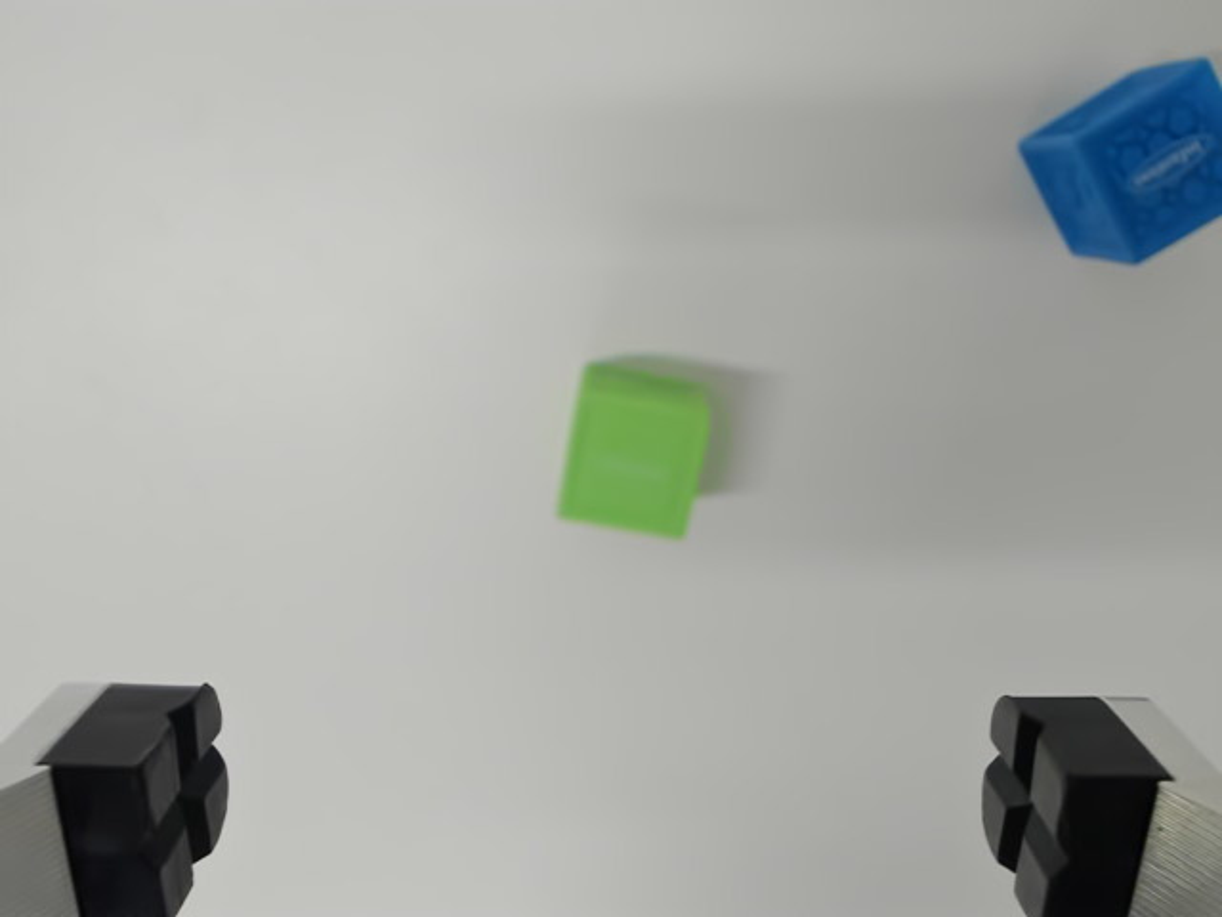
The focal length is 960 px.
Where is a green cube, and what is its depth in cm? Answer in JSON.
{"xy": [638, 449], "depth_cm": 38.1}
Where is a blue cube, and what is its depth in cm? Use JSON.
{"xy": [1131, 157], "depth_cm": 34.8}
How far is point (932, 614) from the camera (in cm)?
45.6
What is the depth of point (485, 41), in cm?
39.0
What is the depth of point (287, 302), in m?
0.419
